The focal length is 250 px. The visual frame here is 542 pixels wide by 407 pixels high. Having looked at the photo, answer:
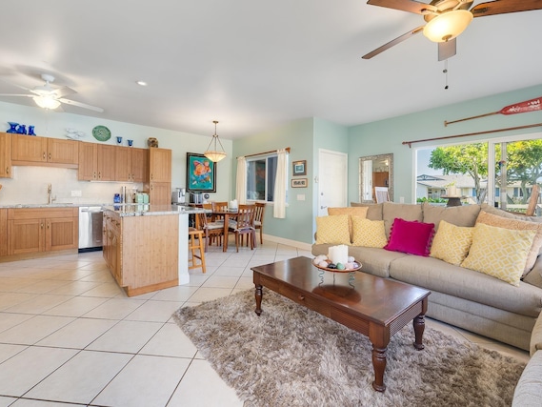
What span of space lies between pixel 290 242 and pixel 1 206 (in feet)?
16.0

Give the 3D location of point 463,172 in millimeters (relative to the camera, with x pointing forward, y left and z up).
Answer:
(4825, -3670, 601)

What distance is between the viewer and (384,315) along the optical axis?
4.64 ft

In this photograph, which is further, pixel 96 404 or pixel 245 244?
pixel 245 244

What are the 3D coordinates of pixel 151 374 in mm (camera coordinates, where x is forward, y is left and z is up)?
(1509, 740, -1056)

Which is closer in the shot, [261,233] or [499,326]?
[499,326]

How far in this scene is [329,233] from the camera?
3.26 m

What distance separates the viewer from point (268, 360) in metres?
1.62

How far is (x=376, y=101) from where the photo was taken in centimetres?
408

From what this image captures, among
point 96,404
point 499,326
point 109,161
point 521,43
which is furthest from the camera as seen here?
point 109,161

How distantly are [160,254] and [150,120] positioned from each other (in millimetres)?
3537

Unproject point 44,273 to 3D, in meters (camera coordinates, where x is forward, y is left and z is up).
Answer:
(3.26, 3.07, -0.94)

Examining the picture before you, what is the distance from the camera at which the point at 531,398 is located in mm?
921

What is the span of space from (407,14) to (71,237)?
18.3 feet

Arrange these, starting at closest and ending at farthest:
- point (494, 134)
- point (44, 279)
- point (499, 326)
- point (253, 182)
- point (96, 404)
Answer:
point (96, 404) < point (499, 326) < point (44, 279) < point (494, 134) < point (253, 182)

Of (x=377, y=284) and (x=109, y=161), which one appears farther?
(x=109, y=161)

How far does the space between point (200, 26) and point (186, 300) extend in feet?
8.69

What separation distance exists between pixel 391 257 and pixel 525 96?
326 centimetres

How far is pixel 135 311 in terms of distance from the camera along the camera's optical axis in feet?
7.51

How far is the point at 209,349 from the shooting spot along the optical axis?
5.69ft

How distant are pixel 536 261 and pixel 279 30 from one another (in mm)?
2974

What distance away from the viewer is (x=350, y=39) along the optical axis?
244 centimetres

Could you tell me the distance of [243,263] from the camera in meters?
3.84
